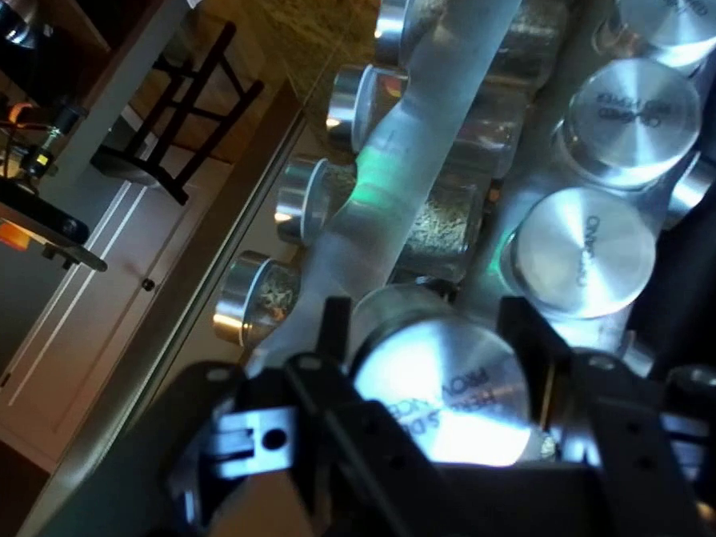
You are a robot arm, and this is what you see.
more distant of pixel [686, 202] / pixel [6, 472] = pixel [6, 472]
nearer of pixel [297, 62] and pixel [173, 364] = pixel [297, 62]
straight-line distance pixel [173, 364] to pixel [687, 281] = 665 mm
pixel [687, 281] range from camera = 381 mm
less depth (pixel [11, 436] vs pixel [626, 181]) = pixel [626, 181]
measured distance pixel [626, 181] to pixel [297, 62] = 481 mm
